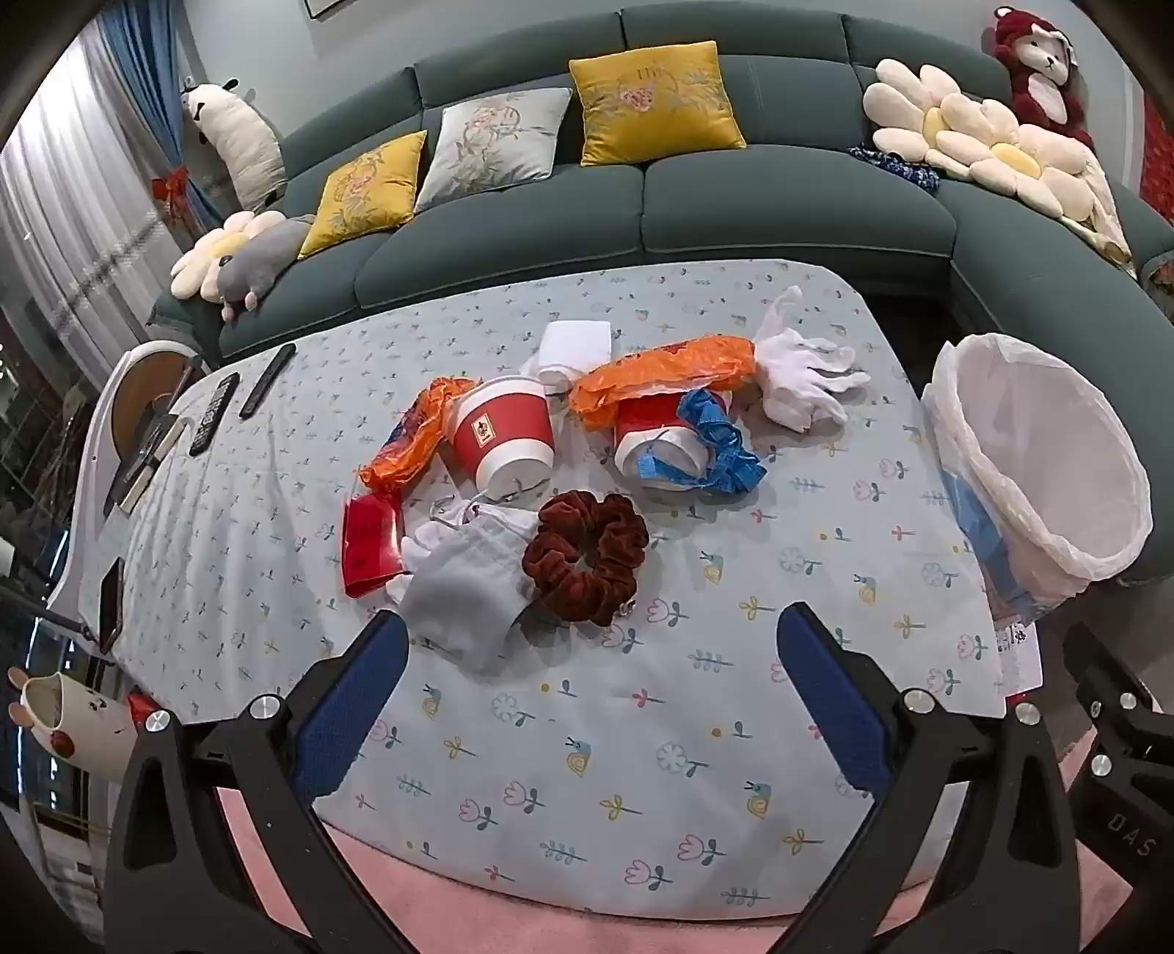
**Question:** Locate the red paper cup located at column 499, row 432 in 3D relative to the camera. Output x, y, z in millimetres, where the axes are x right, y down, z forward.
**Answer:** [-63, -31, 312]

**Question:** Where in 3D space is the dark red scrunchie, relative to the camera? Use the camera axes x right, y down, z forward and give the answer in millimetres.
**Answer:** [-9, 26, 258]

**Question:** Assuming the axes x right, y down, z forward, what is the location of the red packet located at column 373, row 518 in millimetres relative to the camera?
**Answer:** [-171, 34, 329]

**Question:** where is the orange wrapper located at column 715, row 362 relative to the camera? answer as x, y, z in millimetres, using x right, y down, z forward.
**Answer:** [85, -76, 288]

